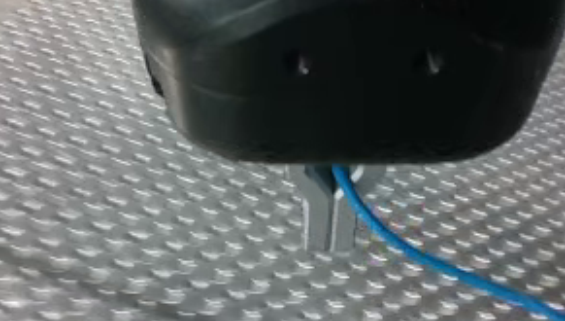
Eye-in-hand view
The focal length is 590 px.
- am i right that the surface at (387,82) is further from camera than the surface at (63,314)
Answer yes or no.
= No
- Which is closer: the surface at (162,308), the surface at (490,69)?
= surface at (490,69)
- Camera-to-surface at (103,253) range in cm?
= 30.8
